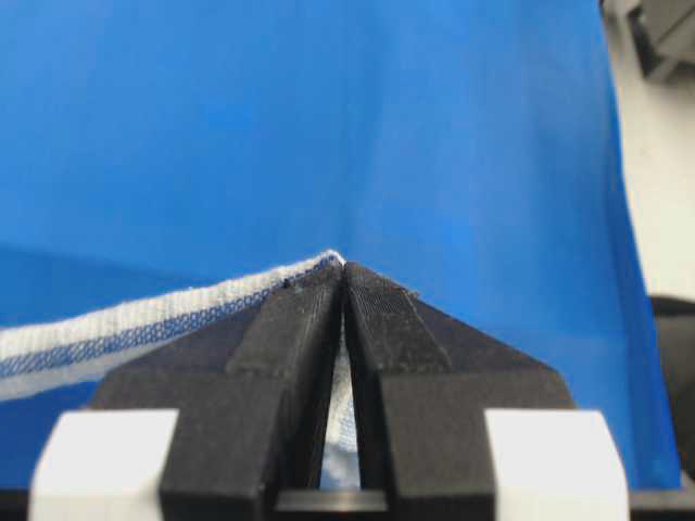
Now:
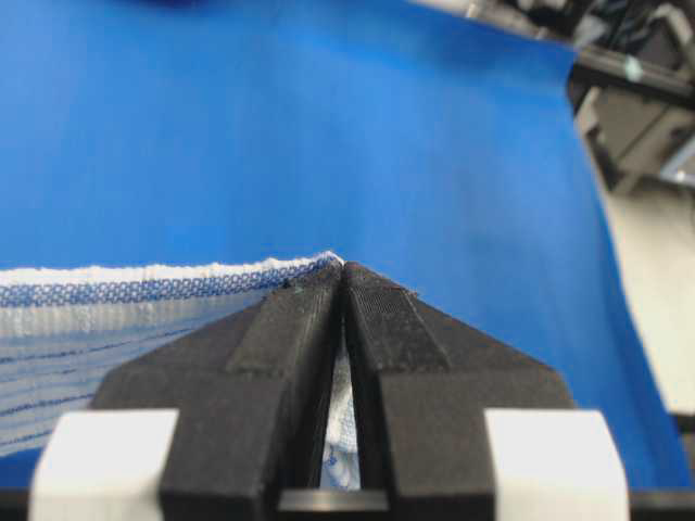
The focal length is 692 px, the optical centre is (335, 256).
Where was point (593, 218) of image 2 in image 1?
[604, 108]
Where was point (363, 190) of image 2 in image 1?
[384, 74]
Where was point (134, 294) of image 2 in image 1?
moved
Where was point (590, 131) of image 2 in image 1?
[631, 12]
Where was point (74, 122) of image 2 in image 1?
[116, 1]
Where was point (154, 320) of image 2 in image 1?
moved
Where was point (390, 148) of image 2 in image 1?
[413, 33]
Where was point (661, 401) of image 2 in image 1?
moved
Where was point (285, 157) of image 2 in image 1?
[312, 40]
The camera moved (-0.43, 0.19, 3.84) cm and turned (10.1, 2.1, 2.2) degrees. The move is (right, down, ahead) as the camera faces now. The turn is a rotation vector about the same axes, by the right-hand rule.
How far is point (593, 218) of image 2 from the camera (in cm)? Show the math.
Same point in image 1: (604, 108)
Lens distortion: small
With the camera's turn undone = (604, 108) rotated by (-10.1, -2.1, -2.2) degrees = (566, 224)
Parallax in x = 566 - 593 = -27 px
Pixels from centre = 566 - 335 = 231 px
Depth = (focal length * move right - pixels from centre * move ahead) / parallax = (692 * (-0.43) - 231 * 3.84) / (-27) = (-297.56 - 887.04) / (-27) = -1184.6 / (-27) = 43.9 cm
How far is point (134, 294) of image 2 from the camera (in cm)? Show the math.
Same point in image 1: it moved, so can't triangulate
Depth: about 13.0 cm
